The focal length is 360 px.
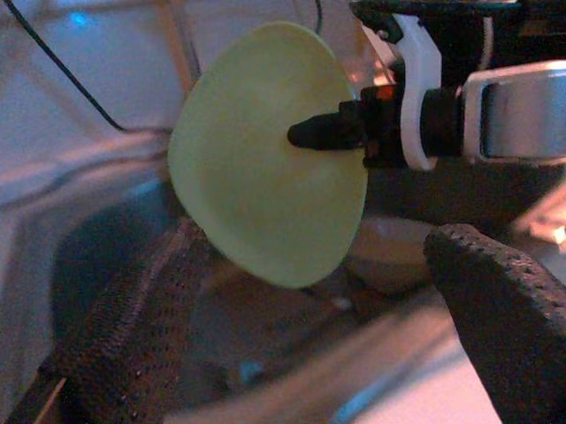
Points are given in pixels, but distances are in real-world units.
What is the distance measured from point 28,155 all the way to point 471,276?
0.544 metres

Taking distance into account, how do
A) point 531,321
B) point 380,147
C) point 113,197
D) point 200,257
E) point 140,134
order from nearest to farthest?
point 531,321 → point 200,257 → point 380,147 → point 113,197 → point 140,134

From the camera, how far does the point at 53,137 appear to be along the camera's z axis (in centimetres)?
46.6

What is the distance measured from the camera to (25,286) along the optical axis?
29.7 cm

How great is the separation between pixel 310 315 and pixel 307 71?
303 mm

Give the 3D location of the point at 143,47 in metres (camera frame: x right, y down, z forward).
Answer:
(-0.199, -0.231, 0.486)

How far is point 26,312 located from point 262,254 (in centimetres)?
18.4

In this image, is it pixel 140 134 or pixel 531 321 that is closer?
pixel 531 321

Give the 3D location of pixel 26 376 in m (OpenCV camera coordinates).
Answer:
(-0.155, 0.097, 0.208)

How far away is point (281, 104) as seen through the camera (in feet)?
1.003

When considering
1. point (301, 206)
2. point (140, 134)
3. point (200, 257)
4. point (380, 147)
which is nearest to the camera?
point (200, 257)

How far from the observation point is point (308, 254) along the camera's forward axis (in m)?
0.292

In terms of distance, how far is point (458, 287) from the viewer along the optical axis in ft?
0.278

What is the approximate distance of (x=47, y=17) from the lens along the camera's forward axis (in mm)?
411

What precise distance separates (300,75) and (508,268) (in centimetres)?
25.6

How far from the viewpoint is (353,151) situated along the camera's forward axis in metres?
0.267

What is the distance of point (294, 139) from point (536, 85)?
16.6cm

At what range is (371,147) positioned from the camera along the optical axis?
0.243 meters

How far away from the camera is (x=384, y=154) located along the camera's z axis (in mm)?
240

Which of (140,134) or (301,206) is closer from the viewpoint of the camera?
(301,206)

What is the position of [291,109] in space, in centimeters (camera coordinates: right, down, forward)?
(0.4, -8.9, 30.2)

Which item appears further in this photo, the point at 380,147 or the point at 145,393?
the point at 380,147

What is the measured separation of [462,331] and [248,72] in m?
0.284
